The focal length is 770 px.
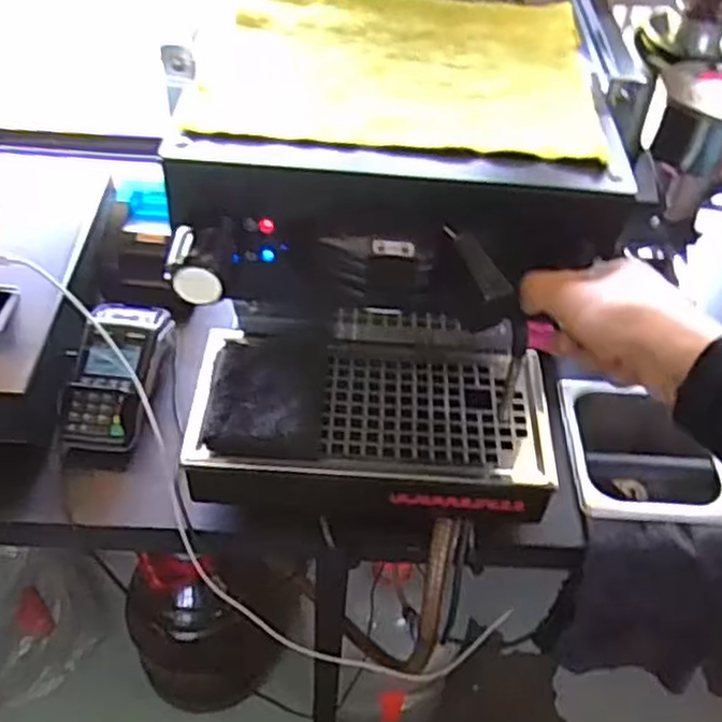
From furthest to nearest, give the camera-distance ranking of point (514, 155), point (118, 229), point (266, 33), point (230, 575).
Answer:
1. point (230, 575)
2. point (118, 229)
3. point (266, 33)
4. point (514, 155)

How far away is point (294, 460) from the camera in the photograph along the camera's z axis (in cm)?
68.4

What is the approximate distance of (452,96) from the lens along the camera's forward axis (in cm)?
55.4

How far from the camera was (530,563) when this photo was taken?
768 millimetres

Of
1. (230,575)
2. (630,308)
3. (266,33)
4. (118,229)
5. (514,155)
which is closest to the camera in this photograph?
(630,308)

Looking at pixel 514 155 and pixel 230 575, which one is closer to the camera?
pixel 514 155

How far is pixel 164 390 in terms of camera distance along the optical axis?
0.822 meters

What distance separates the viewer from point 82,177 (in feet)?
4.378

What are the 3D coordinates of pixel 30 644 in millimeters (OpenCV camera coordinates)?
(-604, 517, 1420)

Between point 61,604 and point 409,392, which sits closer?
point 409,392

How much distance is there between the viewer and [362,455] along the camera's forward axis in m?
0.682

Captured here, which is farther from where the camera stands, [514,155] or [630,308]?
[514,155]

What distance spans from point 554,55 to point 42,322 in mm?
554

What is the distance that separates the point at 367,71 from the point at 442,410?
310 mm

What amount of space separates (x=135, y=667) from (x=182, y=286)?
1296mm

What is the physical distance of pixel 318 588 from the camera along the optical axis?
104.0cm

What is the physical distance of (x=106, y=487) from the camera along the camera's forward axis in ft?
2.548

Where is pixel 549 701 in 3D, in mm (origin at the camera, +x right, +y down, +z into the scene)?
(378, 682, 1551)

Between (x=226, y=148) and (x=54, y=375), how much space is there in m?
0.435

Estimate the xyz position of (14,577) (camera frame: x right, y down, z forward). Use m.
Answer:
(-0.595, 0.372, 1.333)

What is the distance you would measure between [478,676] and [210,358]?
3.619 feet

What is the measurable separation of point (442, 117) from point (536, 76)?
0.323 feet

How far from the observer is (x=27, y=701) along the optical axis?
1504 millimetres
